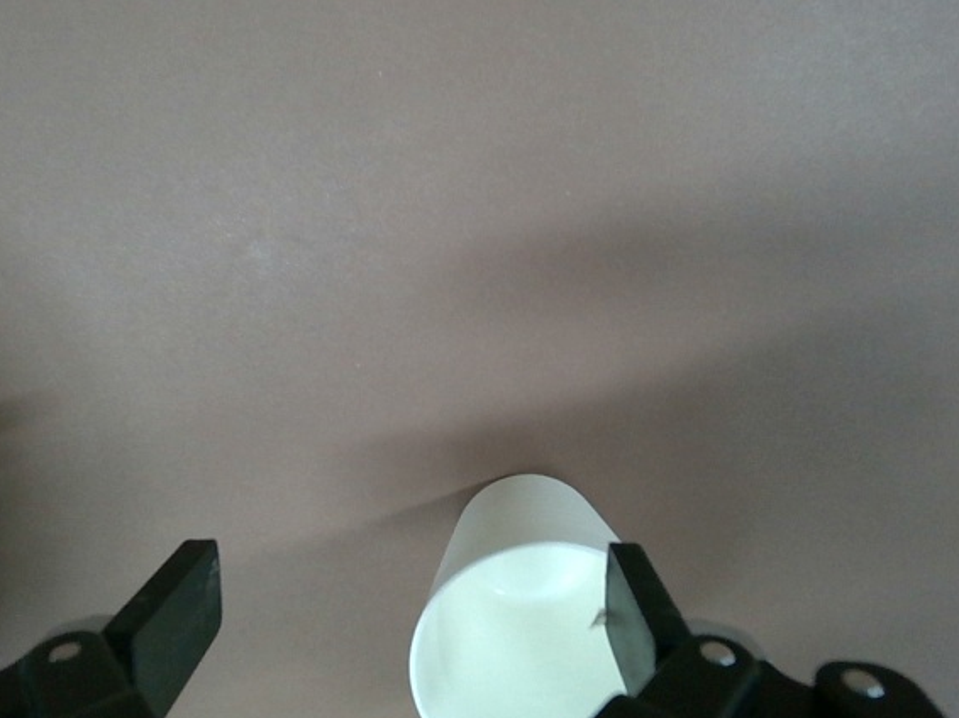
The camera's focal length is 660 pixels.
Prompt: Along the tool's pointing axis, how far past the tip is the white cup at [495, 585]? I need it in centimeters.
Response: 9.6 centimeters

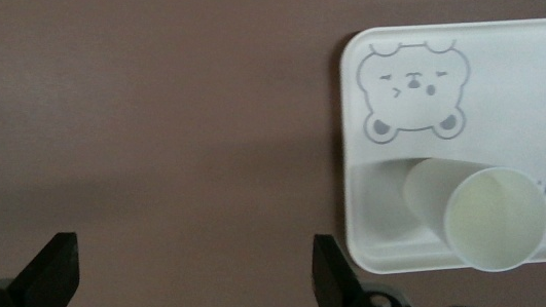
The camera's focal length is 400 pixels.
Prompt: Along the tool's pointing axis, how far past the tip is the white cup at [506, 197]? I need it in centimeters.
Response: 13.2 centimeters

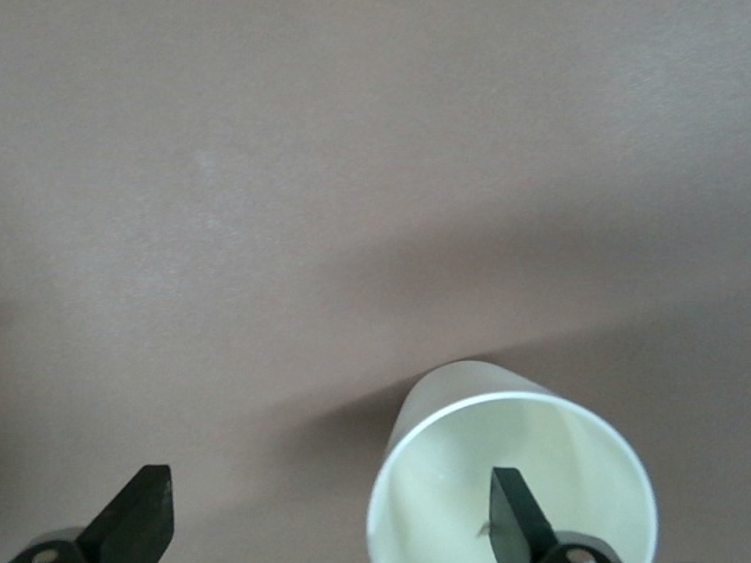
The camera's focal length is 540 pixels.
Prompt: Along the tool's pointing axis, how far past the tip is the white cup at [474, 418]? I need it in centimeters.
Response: 6.1 centimeters

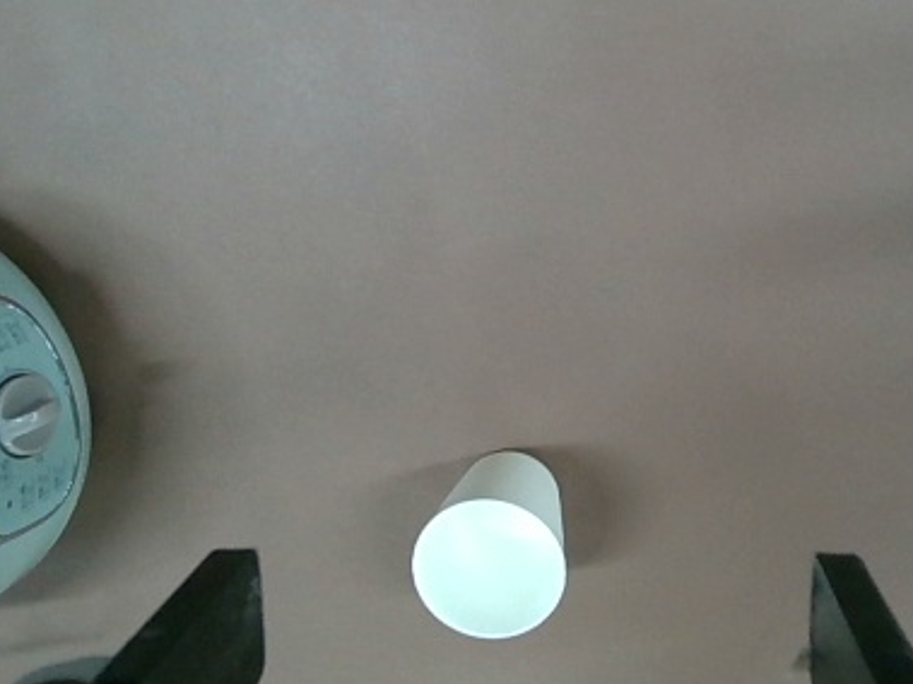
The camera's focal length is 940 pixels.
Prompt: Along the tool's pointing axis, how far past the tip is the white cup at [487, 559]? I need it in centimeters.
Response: 29.0 centimeters

